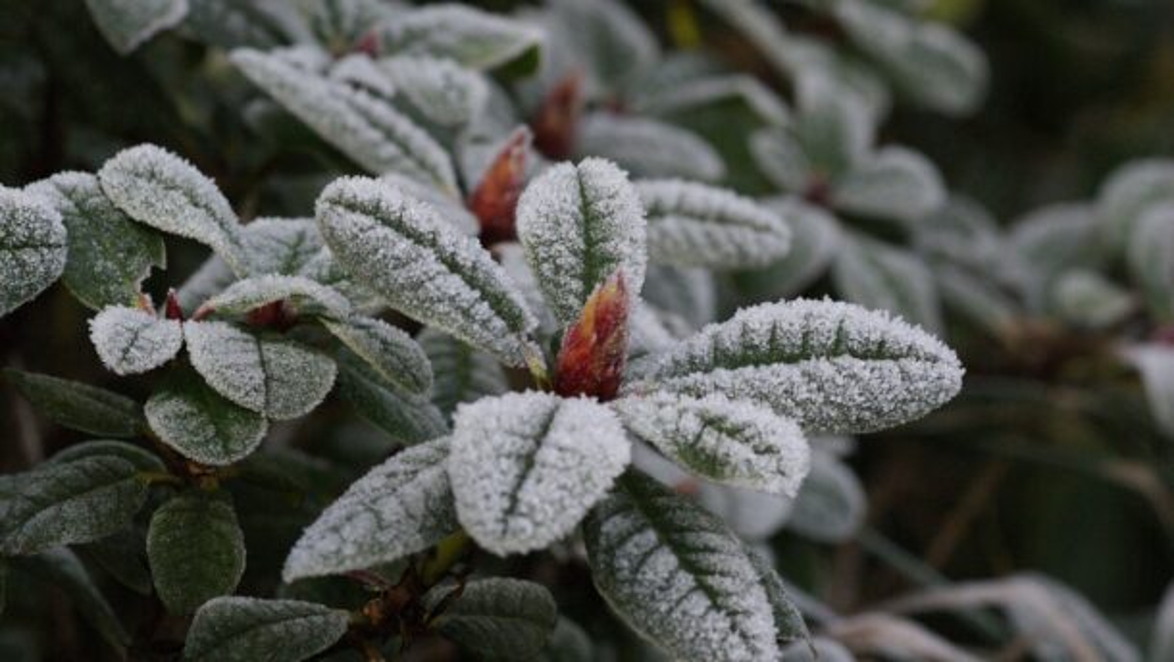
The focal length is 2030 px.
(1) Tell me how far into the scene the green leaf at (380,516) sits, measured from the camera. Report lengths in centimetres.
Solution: approximately 37.8 cm
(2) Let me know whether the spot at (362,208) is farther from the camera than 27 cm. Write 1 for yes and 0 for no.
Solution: 1
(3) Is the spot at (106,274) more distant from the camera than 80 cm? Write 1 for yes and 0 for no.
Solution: 0
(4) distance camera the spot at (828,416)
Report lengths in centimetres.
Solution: approximately 39.5 cm
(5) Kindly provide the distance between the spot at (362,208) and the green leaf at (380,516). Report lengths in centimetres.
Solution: approximately 6.1 cm
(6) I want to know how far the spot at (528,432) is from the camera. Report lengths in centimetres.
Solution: approximately 37.1 cm
